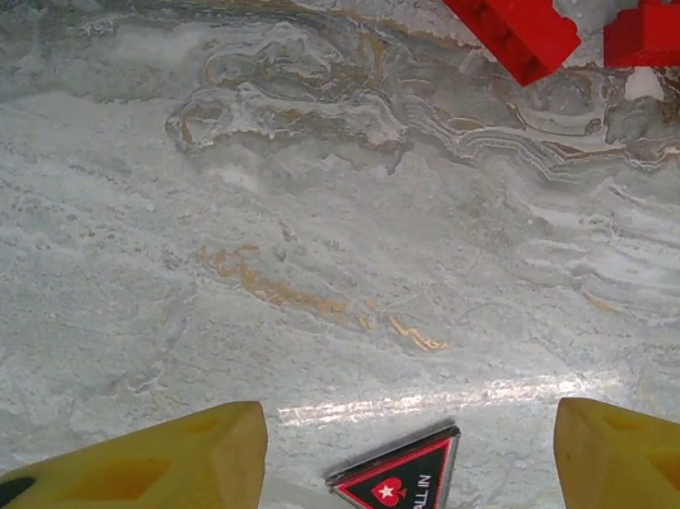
The triangle token @ x=398, y=484: does the gripper go up or down in its camera picture to point straight at it?
a. down b. up
-> a.
How far forward until the jaws are level with the triangle token @ x=398, y=484?
a. 1.2 inches b. 2.2 inches c. 7.1 inches d. 3.9 inches
-> d.
